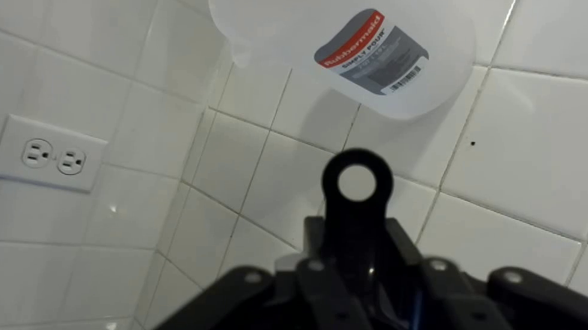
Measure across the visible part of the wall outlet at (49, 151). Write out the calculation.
Actual span ≈ 6.8 cm
Endpoints: (41, 183), (57, 127)
Span in pixels = √((57 - 41)² + (183 - 127)²) = 58 px
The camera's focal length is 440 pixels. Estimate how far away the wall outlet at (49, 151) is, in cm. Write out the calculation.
Depth = focal length · actual span / span in pixels = 440 · 6.8 / 58 = 51.6 cm
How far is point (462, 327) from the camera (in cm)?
9.3
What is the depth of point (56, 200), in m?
0.53
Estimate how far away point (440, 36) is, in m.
0.33
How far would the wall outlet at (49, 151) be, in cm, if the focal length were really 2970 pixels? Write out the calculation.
Depth = focal length · actual span / span in pixels = 2970 · 6.8 / 58 = 348.2 cm
